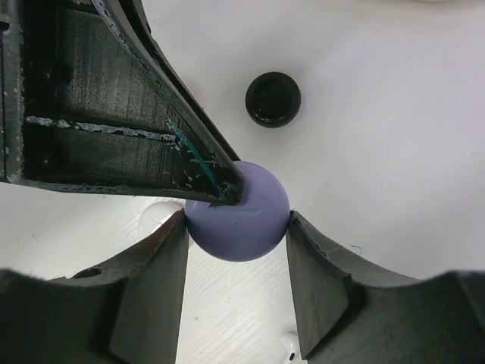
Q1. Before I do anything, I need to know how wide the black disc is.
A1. 4.8 centimeters

